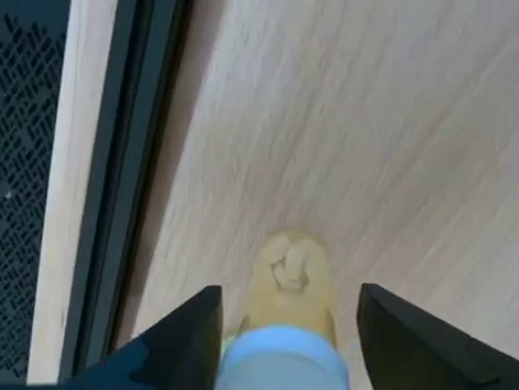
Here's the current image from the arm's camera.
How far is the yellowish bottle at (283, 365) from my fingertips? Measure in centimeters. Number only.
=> 3.3
